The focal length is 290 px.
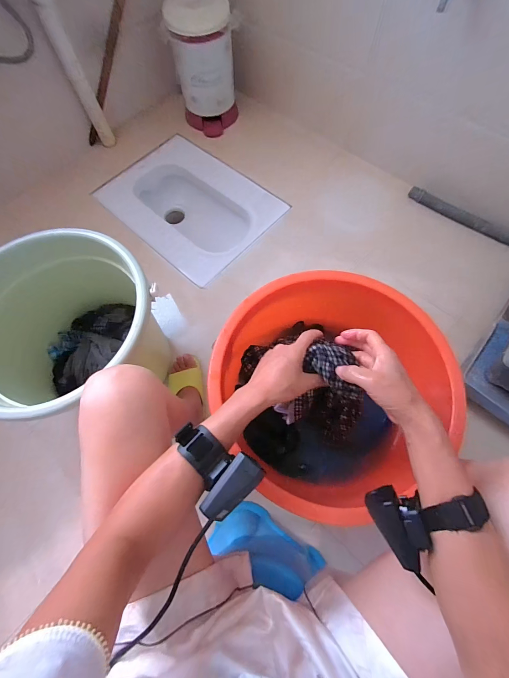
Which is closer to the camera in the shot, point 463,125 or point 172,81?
point 463,125

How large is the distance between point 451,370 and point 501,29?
948 mm

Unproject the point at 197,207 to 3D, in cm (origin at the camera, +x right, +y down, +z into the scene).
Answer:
(-23.5, -54.2, 118.9)

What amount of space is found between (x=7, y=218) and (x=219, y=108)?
3.016ft

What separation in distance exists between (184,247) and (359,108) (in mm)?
805

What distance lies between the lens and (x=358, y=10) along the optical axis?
0.860 m

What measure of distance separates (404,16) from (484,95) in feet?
1.054

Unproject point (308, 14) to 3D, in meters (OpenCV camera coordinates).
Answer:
(0.168, -1.019, 0.909)

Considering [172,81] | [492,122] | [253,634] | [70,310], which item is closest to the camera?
[253,634]

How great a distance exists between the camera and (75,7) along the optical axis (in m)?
0.847

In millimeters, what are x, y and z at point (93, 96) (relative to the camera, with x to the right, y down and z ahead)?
(-566, -855, 1020)

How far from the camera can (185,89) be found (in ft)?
3.428

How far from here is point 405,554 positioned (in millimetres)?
283

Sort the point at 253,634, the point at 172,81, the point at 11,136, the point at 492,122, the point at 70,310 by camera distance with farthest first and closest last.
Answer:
1. the point at 172,81
2. the point at 11,136
3. the point at 492,122
4. the point at 70,310
5. the point at 253,634

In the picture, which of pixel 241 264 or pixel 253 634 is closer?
pixel 253 634

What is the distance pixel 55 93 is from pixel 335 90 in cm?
95.2

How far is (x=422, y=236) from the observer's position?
96.5 cm

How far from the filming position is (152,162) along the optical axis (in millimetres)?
1104

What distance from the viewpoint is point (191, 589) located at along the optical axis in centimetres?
33.5

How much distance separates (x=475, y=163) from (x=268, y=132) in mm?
749

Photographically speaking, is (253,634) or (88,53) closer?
(253,634)

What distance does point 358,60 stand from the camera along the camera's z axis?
0.941 m

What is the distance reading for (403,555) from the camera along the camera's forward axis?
0.284 meters
